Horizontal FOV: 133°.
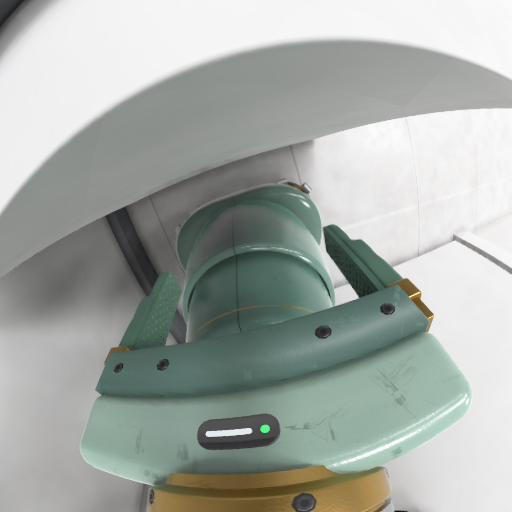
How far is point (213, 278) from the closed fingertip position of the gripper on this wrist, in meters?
0.198

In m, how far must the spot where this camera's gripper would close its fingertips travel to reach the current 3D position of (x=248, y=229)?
0.254

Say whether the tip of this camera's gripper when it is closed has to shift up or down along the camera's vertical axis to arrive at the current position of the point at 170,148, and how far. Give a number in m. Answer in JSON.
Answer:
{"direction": "up", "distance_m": 0.066}

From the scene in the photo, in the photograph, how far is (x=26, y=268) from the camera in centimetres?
33.8

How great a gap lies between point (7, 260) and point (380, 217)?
1.160 m

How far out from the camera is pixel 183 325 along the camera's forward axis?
1048 mm

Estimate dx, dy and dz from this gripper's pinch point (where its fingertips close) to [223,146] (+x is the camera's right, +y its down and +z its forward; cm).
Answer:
(-2.7, -11.2, 4.6)

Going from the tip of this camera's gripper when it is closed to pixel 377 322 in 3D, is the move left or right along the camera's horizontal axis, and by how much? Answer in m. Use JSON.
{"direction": "right", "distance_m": 0.039}

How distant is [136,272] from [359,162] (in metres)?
1.054

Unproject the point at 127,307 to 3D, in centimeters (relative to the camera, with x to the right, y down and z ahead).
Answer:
(-49.8, 19.9, 73.6)

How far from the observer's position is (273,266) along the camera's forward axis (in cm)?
32.7

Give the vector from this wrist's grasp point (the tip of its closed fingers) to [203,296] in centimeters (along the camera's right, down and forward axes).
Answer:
(-7.3, 5.7, 16.8)

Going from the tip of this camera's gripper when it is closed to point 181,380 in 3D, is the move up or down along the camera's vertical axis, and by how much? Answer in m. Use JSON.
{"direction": "down", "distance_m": 0.032}

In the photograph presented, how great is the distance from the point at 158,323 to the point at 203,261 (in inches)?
10.40

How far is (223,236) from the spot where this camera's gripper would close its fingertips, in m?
0.261

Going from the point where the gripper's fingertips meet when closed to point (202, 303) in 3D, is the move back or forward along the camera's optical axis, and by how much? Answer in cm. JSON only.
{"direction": "forward", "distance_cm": 15.5}

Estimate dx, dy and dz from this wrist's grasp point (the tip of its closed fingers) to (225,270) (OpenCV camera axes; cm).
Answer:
(-4.2, 1.9, 18.5)

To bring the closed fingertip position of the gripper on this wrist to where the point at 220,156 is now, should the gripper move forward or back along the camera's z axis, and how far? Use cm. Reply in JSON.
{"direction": "forward", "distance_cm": 16.4}

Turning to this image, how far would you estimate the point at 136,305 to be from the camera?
79.7cm

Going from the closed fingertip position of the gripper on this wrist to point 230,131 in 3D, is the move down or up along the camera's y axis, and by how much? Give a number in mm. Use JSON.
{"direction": "up", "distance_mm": 85}
